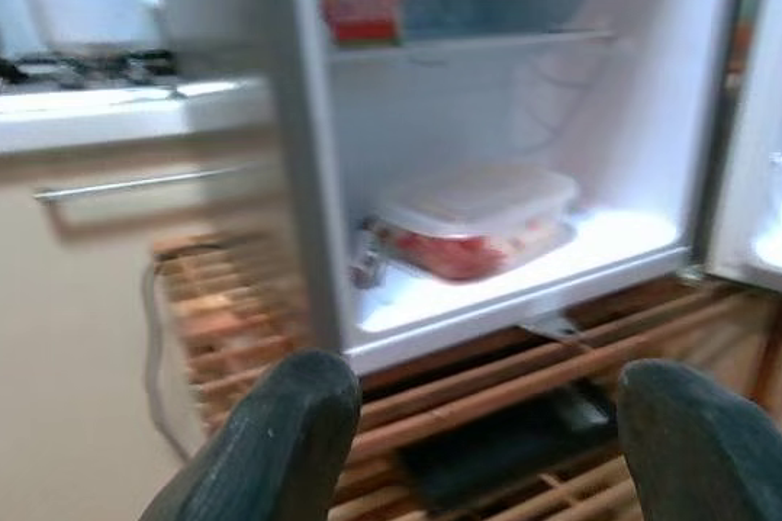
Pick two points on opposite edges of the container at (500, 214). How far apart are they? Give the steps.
Real span ~ 19.4 cm
Edge pixels: (389, 245), (578, 194)
Span in the image = sqrt((578 - 389)**2 + (245 - 194)**2) = 196 px
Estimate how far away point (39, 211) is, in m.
0.69
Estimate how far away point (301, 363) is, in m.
0.09
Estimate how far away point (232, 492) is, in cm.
6.1
